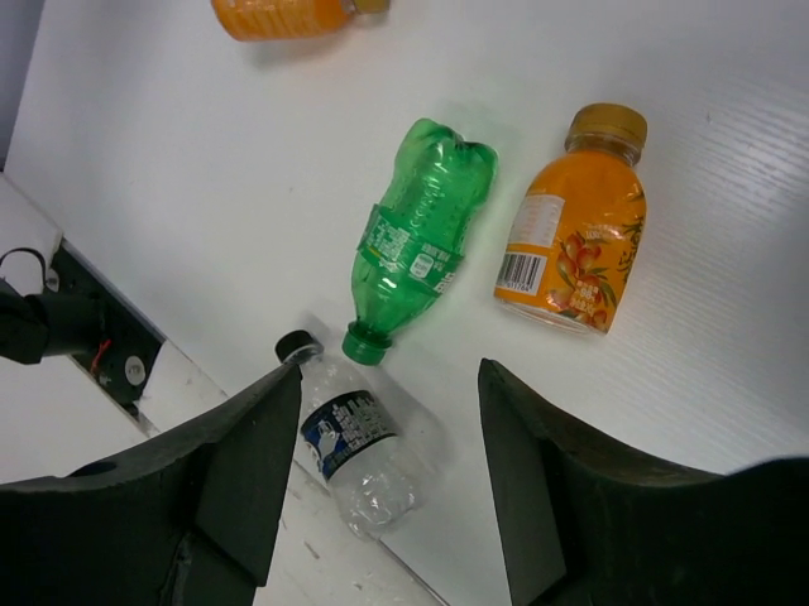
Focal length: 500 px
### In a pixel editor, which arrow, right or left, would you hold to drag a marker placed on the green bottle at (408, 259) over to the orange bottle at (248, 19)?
Left.

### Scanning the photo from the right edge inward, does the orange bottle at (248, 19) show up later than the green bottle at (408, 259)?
Yes.

